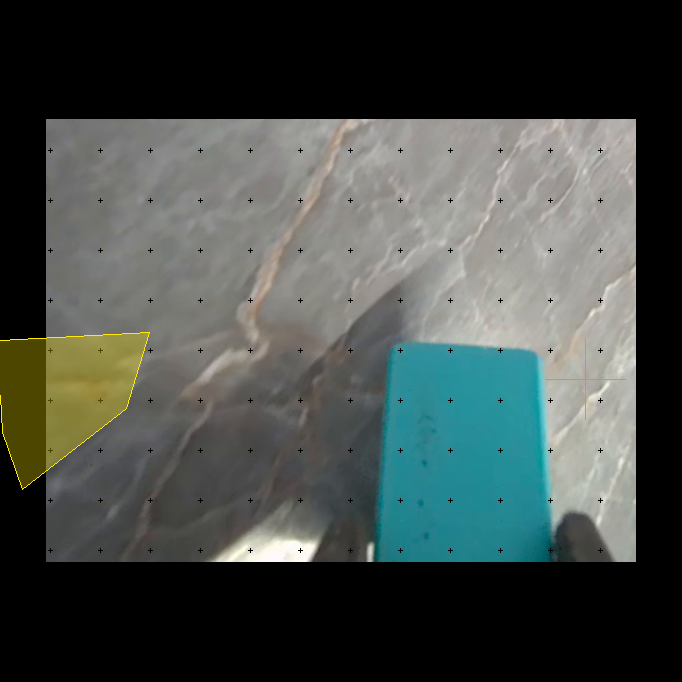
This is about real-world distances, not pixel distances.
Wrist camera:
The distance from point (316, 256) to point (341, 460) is 3.7 cm.
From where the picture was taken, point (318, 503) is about 11.7 cm away.
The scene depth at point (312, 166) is 10.0 cm.
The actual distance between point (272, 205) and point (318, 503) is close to 5.2 cm.
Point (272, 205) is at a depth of 9.9 cm.
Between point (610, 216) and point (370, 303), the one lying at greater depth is point (610, 216).
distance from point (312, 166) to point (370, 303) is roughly 2.7 cm
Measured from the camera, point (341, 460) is 11.7 cm away.
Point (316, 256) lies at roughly 10.5 cm from the camera.
